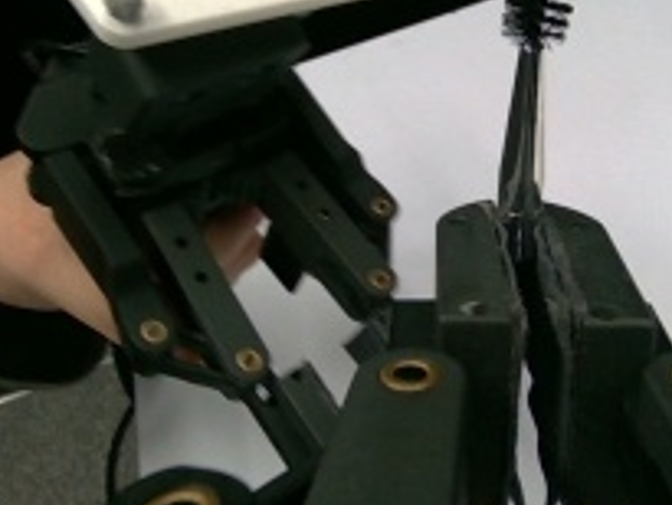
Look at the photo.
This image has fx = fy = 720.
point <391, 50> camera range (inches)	19.6
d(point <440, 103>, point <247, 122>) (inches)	10.1
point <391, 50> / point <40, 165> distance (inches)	13.7
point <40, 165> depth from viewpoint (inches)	7.5
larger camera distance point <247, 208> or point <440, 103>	point <440, 103>
